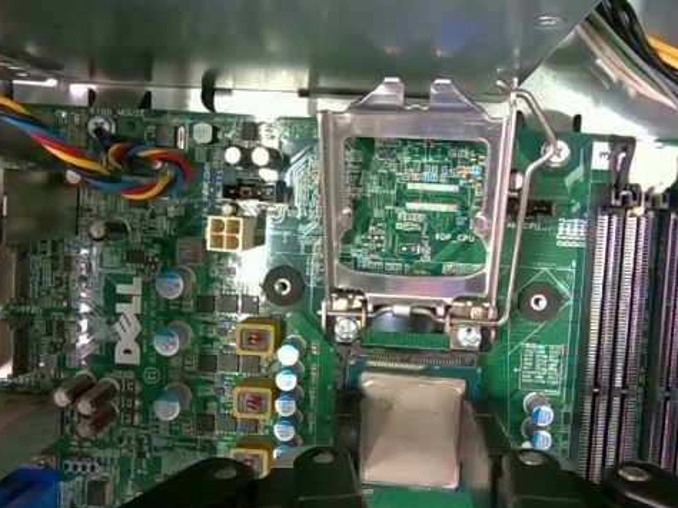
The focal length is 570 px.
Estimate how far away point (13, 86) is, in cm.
17.2
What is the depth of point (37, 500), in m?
0.163
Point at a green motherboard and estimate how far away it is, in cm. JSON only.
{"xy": [138, 315], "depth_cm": 16.8}
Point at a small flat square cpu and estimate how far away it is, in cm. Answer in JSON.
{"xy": [408, 428], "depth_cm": 16.1}
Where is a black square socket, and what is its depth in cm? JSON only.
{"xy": [411, 361], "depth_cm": 16.3}
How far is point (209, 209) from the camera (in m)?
0.166
